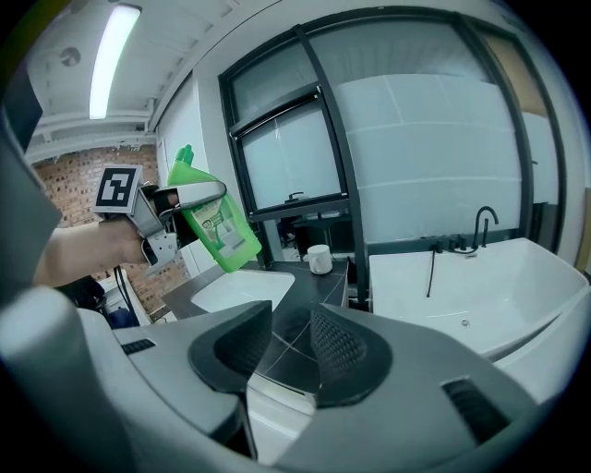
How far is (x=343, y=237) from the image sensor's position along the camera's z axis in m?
1.086

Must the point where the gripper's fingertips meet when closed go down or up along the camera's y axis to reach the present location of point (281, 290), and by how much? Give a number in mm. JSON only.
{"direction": "down", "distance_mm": 145}

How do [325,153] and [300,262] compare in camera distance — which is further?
[325,153]

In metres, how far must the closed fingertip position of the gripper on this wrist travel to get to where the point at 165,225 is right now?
0.197

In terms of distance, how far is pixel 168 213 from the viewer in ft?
0.507

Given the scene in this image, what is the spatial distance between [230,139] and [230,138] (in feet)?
0.059

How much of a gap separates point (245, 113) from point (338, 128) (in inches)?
37.29

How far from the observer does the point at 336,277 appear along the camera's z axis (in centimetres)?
46.4

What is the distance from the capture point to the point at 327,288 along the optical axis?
419mm

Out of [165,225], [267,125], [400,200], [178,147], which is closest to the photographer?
[165,225]

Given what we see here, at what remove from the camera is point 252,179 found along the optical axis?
4.019 ft

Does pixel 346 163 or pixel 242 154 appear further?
pixel 242 154

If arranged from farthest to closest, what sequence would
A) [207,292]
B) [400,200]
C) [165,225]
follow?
[400,200], [207,292], [165,225]

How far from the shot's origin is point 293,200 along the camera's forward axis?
3.546 ft

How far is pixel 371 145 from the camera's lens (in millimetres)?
764

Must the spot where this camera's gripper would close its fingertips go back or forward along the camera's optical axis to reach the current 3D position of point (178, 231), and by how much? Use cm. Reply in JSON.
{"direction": "forward", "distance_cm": 9.1}

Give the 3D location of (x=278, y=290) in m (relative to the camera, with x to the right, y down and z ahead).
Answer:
(-0.050, 0.199, 0.477)

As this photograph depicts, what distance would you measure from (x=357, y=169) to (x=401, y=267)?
0.687 m

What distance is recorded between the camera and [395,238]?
0.888 meters

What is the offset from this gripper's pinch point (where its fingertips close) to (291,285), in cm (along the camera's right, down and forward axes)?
(0.3, 12.9, 38.4)

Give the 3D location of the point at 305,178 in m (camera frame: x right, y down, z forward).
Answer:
(0.098, -0.429, 1.019)

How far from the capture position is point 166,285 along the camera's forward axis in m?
1.522

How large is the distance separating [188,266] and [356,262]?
7.213 ft

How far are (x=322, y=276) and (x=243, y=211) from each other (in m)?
1.034

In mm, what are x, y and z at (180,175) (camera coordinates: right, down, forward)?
(-180, -96, 179)

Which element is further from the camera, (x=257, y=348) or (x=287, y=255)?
(x=287, y=255)

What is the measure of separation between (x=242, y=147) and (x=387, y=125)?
3.926 ft
